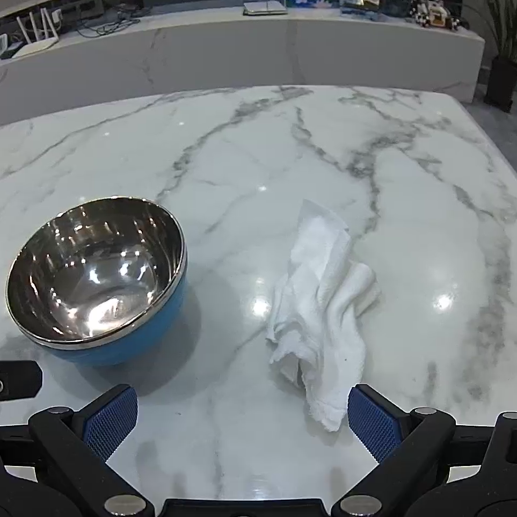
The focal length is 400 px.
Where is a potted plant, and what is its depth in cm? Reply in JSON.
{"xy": [510, 19], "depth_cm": 109.0}
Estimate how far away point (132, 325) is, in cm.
22.7
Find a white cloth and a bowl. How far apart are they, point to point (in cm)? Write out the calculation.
White cloth: at (322, 295), depth ≈ 28.6 cm
Bowl: at (95, 288), depth ≈ 29.3 cm
Gap across the image ≈ 16.9 cm
Depth gap = 29.3 − 28.6 = 0.7 cm
Total distance = √(gap across the image² + depth gap²) = √(16.9² + 0.7²) = 16.9 cm
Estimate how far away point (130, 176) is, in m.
0.439
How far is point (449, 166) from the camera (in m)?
0.423
